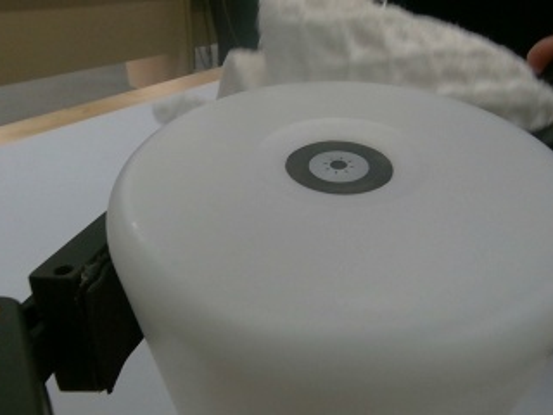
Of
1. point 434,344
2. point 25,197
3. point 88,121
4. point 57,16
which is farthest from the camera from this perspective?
point 57,16

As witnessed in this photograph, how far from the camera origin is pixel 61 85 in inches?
71.08

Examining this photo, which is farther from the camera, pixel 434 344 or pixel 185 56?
pixel 185 56

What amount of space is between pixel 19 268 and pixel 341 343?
25.0 centimetres

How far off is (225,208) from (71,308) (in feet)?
0.125

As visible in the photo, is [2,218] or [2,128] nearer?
[2,218]

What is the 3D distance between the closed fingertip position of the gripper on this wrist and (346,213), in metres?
0.057

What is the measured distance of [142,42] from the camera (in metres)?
1.661

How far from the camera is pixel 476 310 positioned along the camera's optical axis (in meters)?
0.042

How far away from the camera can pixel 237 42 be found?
1.386 metres

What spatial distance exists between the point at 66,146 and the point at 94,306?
331 mm

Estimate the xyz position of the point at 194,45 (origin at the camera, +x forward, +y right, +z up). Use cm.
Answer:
(184.5, -40.0, 79.2)

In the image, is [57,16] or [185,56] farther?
[185,56]

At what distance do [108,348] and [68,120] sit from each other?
0.418 meters

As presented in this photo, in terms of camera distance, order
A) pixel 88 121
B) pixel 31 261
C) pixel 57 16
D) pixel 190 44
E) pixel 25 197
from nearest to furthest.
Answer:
1. pixel 31 261
2. pixel 25 197
3. pixel 88 121
4. pixel 57 16
5. pixel 190 44

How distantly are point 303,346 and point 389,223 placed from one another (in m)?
0.021

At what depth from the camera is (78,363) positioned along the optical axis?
7.3 cm

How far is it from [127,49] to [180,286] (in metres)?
1.831

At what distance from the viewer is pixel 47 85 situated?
5.737ft

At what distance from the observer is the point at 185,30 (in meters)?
1.784

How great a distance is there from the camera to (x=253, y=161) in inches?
2.51

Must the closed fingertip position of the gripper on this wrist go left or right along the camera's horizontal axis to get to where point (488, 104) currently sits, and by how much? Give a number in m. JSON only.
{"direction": "right", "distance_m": 0.050}

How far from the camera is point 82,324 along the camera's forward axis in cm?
7.1

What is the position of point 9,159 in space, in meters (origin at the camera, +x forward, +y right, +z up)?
(0.326, -0.228, 0.041)

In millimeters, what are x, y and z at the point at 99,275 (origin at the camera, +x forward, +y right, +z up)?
(73, -34, -13)

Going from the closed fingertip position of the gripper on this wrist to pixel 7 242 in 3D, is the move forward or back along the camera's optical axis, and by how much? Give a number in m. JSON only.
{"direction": "forward", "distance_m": 0.136}

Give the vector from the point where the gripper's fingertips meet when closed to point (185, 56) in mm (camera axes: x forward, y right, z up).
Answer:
(1748, -459, 748)
